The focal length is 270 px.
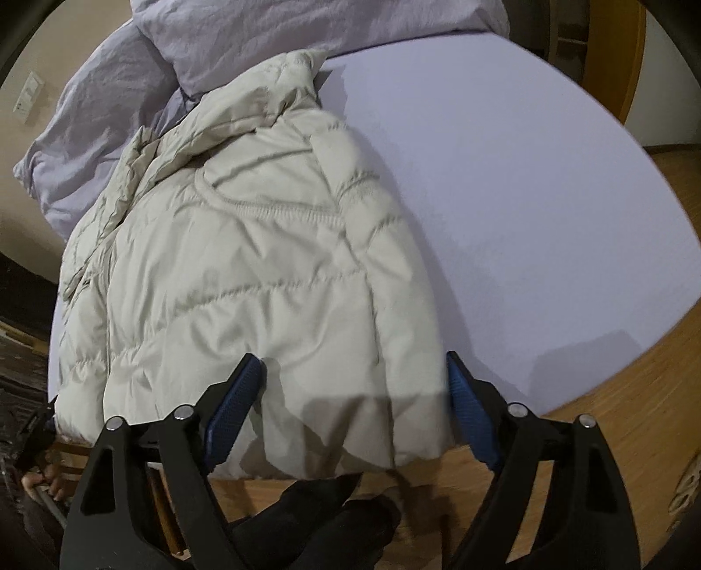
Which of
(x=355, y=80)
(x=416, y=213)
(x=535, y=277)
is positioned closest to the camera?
(x=535, y=277)

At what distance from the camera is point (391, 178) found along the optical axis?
0.176 meters

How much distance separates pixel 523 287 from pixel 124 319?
274 millimetres

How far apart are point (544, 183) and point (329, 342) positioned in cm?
17.2

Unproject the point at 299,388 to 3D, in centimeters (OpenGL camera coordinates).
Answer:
(-2.1, -4.4, -10.9)

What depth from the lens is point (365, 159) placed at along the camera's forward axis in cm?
15.8

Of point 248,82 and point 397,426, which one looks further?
point 248,82

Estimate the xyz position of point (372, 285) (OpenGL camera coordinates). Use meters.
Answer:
(0.010, 0.000, -0.120)

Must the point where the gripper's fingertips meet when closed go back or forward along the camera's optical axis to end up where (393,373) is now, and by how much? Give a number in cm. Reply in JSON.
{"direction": "back", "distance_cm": 2.5}

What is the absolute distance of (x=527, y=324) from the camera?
4.79 inches

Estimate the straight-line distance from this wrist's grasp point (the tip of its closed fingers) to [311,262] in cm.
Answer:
5.2

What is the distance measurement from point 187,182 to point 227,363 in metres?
0.163

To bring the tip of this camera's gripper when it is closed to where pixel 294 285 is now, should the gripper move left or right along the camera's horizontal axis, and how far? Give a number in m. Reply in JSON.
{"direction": "left", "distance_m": 0.027}

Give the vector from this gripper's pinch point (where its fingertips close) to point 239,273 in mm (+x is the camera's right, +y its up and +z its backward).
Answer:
(-58, 43, -4)

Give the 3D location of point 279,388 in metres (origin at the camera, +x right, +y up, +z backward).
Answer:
(-0.031, -0.046, -0.112)

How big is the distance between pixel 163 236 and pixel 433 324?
187 millimetres

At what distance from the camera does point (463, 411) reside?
8.6cm

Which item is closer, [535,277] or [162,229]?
[535,277]

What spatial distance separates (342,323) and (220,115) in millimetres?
202

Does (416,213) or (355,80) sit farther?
(355,80)

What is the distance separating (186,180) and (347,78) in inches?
8.41

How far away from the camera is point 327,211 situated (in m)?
0.144

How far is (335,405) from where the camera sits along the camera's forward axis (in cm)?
10.3

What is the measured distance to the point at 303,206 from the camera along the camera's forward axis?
147 millimetres

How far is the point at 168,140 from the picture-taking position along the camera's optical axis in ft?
0.879

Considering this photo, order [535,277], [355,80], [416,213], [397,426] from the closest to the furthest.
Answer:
[397,426], [535,277], [416,213], [355,80]

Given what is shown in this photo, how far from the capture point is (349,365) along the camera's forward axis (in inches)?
4.22
